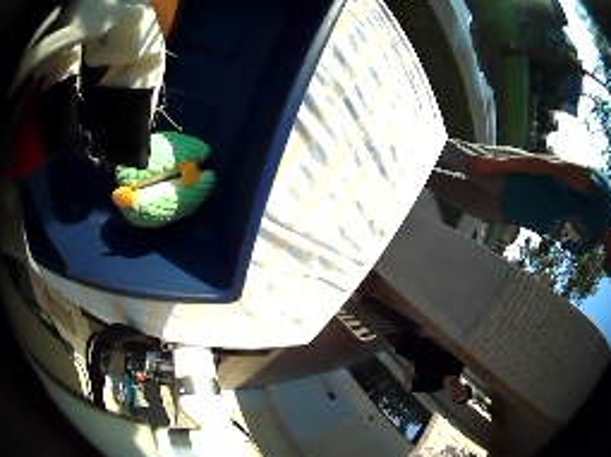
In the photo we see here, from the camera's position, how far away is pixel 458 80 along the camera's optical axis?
47.34 inches

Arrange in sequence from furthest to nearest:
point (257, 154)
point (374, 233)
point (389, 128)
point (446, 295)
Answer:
point (446, 295)
point (374, 233)
point (389, 128)
point (257, 154)

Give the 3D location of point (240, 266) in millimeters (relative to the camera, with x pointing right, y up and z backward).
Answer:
(-53, -32, -145)

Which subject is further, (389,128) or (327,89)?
(389,128)

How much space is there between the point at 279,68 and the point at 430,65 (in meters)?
2.117

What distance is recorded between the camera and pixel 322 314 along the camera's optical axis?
447mm

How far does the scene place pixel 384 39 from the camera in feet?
0.568

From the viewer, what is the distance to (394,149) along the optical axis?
0.971 feet

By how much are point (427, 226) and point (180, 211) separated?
2059 mm

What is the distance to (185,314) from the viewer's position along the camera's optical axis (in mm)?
262

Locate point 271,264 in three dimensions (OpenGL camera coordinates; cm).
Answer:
(-5.4, -5.8, -29.0)

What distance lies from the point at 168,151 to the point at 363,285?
92.33 inches

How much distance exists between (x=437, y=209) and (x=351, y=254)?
2596 millimetres

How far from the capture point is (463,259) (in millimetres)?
1286

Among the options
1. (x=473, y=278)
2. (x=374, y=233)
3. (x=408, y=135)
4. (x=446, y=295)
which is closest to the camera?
(x=408, y=135)

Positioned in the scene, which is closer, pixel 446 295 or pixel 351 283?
pixel 351 283

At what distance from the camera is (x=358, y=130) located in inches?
9.53

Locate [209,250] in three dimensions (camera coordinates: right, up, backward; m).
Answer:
(-0.107, -0.027, -0.192)

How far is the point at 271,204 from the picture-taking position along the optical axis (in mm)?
240

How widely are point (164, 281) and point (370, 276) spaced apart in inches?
88.90

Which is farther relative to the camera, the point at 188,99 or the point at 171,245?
the point at 171,245

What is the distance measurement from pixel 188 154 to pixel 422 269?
1.952m

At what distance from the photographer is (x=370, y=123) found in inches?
9.64
